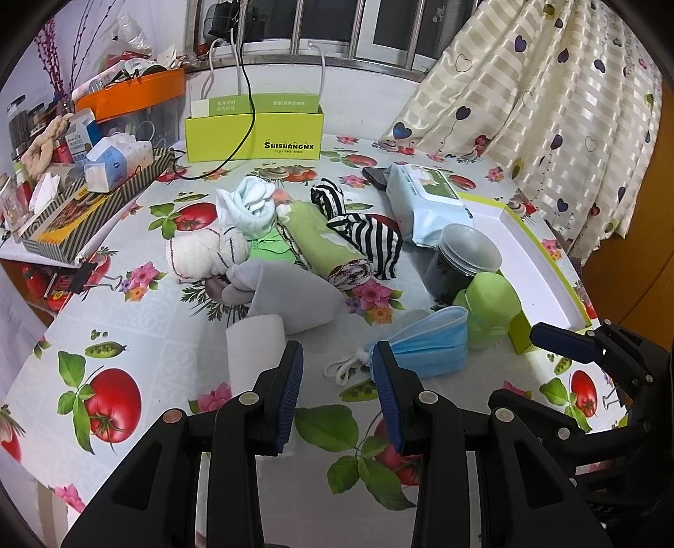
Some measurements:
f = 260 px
### Camera distance of point (522,337)?
approx. 21.0 centimetres

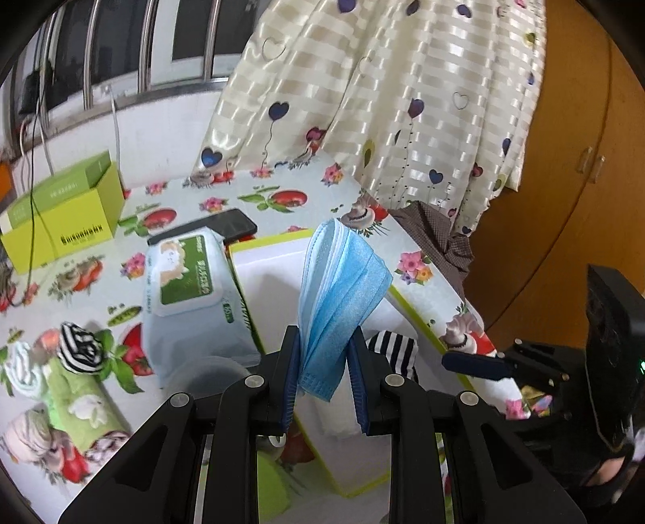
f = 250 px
### Camera distance of point (264,464)?
approx. 10.9 centimetres

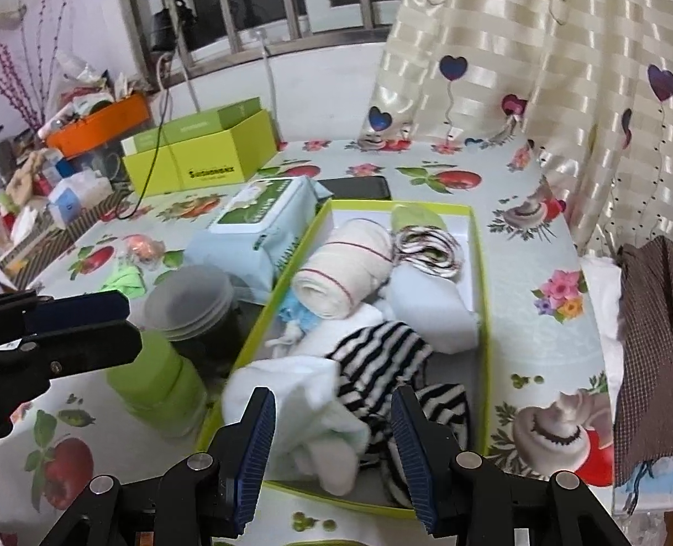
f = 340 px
### Camera distance of point (547,97)?
approx. 40.7 centimetres

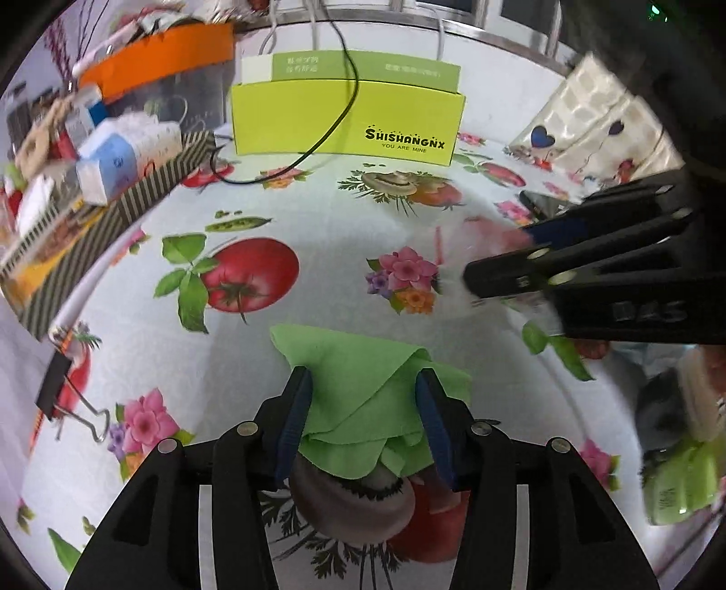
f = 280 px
### Camera distance of point (276,501)?
approx. 9.2 centimetres

